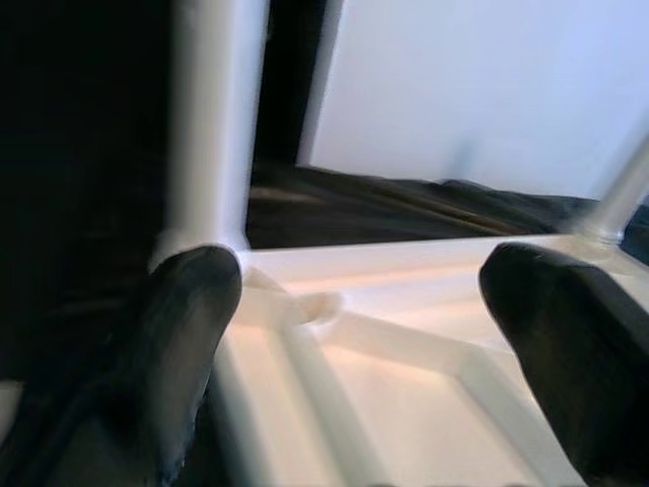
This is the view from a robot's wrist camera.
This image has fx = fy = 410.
How far is point (x=372, y=413) from where the picture was taken in cm? No need to be exact. Leave out the unit. -> 23
Distance between point (x=476, y=431) and point (x=372, y=413) please
I need it in cm. No need to be exact. Leave out the unit. -> 6
Is point (x=621, y=85) nearer the camera than point (x=476, y=431) is? Return a boolean. -> false
is point (x=556, y=416) closer than 4cm to the camera
Return a boolean. -> false
what depth is point (x=299, y=318) at
I need it in cm. No need to be exact. Leave out the unit. -> 26
quick check: point (x=388, y=387) or point (x=338, y=167) closer to cam? -> point (x=388, y=387)
Based on this photo, what's the distance between point (x=338, y=167) and point (x=556, y=416) in cm? No need to be exact. Leave out the unit. -> 61
